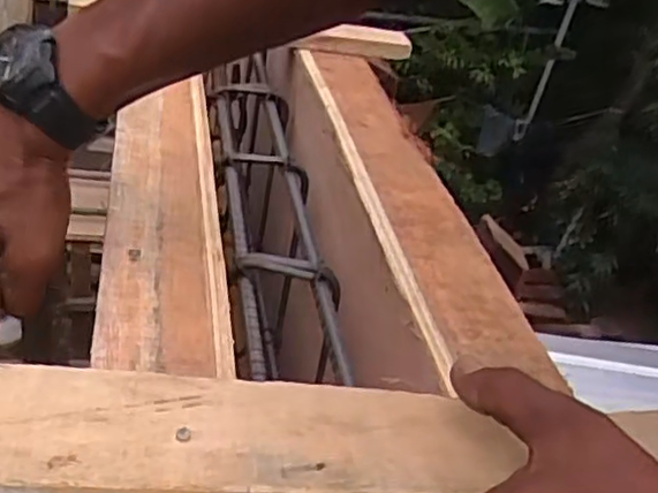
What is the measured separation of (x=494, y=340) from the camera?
42.1 cm

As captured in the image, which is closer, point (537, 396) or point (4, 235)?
point (537, 396)

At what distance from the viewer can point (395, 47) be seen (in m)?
0.779

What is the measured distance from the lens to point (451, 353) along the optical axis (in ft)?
1.334

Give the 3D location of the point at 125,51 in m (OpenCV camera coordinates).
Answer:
(-0.096, -0.091, 0.350)

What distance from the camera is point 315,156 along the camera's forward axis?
679 mm

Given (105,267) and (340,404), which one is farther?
(105,267)

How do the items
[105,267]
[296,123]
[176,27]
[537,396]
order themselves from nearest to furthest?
[537,396], [176,27], [105,267], [296,123]

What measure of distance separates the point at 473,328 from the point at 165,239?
0.602 feet

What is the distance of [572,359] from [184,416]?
253.3 cm

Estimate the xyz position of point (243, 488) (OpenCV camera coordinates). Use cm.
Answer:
(-3.1, 8.9, 27.1)

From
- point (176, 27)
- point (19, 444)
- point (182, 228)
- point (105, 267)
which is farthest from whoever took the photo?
point (182, 228)

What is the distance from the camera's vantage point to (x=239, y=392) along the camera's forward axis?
1.007 feet

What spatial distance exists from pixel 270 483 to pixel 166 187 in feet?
0.858

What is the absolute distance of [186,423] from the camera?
0.287 metres

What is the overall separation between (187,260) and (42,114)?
4.59 inches

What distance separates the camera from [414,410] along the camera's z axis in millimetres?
328

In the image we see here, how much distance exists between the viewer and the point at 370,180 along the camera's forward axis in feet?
1.799

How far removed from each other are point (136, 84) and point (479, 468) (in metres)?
0.239

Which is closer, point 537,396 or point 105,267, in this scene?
point 537,396

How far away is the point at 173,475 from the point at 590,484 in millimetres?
146

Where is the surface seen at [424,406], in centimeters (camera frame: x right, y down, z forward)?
(4.2, 7.0, 33.2)

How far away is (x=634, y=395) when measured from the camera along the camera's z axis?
261.6 cm
